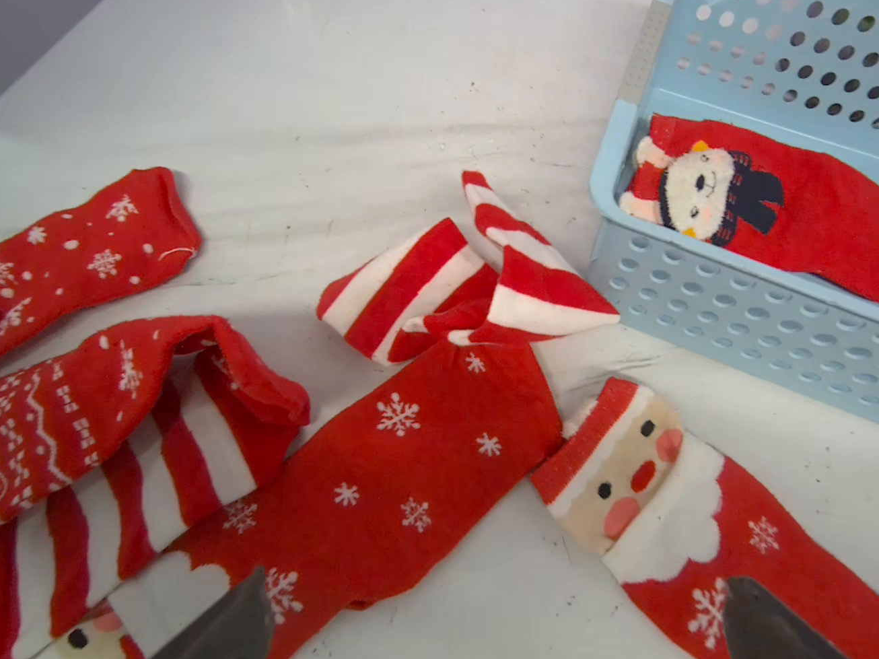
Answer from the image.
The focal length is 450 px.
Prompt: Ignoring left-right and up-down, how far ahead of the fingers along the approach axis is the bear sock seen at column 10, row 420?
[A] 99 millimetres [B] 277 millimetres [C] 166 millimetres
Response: [A] 99 millimetres

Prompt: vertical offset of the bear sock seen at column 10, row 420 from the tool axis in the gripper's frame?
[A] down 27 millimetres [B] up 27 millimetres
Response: [A] down 27 millimetres

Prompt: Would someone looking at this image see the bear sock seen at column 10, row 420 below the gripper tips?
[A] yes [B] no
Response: [B] no

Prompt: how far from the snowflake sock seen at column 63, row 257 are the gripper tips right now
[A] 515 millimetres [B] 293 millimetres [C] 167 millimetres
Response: [B] 293 millimetres

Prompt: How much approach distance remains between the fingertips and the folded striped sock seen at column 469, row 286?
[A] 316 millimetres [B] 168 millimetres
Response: [B] 168 millimetres

